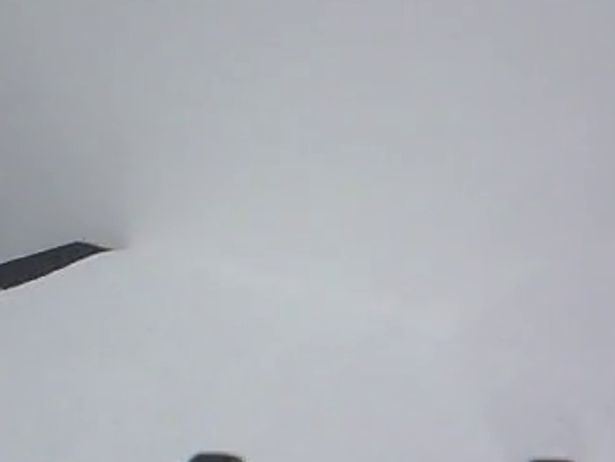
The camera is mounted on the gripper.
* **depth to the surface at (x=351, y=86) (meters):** 0.76
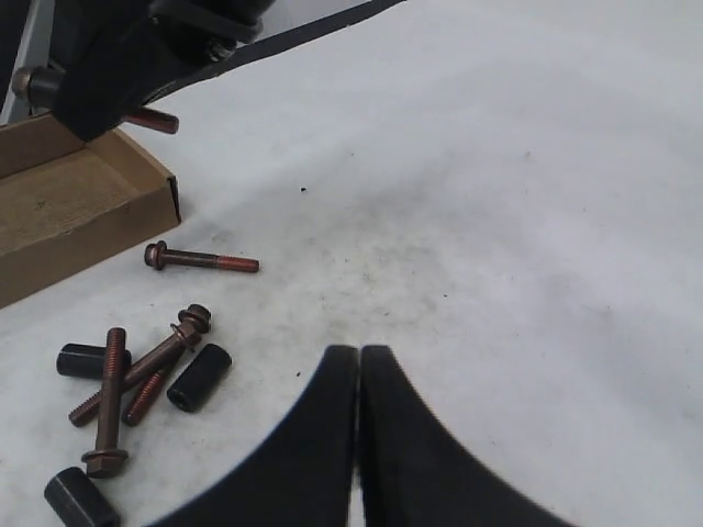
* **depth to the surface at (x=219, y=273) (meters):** 0.36
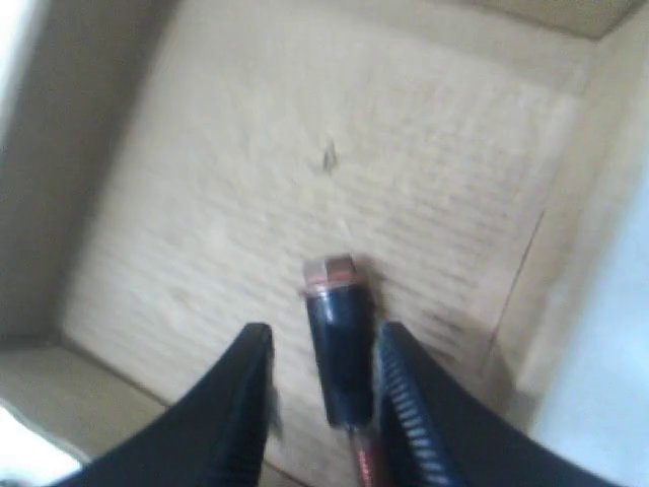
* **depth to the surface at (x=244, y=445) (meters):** 0.08
